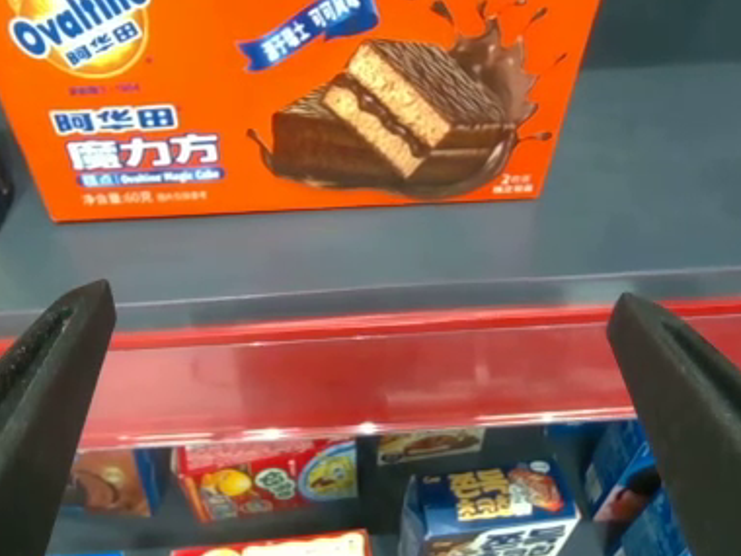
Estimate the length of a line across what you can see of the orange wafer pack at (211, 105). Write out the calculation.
Actual span ≈ 17.6 cm
Endpoints: (2, 105), (568, 105)
Span in the image = 568 - 2 = 566 px
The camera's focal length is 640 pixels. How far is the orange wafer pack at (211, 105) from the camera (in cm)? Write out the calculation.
Distance = focal length * actual span / span in the image = 640 * 17.6 / 566 = 19.9 cm
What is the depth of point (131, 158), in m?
0.21
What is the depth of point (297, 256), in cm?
21.8
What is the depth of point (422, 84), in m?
0.20
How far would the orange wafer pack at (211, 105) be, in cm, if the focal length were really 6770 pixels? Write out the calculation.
Distance = focal length * actual span / span in the image = 6770 * 17.6 / 566 = 210.5 cm
